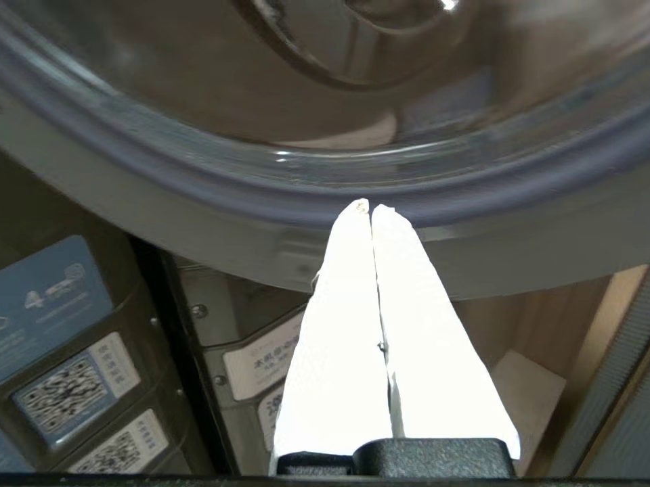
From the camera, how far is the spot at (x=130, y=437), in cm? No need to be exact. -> Roughly 54 cm.
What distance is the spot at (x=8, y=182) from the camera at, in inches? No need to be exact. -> Roughly 14 in.
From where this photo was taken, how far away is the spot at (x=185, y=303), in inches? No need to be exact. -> Roughly 21 in.
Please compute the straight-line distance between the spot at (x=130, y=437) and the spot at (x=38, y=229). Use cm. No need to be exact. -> Roughly 30 cm.
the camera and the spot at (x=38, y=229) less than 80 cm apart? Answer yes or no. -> Yes.
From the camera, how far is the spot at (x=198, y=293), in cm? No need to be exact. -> Roughly 54 cm.
